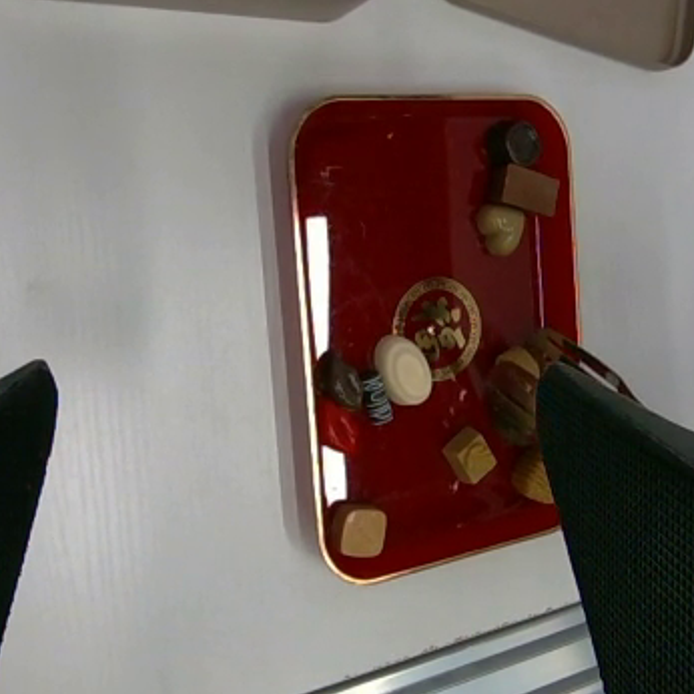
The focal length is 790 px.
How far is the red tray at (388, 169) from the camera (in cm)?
41.1
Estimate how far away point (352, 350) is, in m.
0.398
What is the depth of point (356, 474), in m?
0.401
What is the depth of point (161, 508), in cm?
36.3
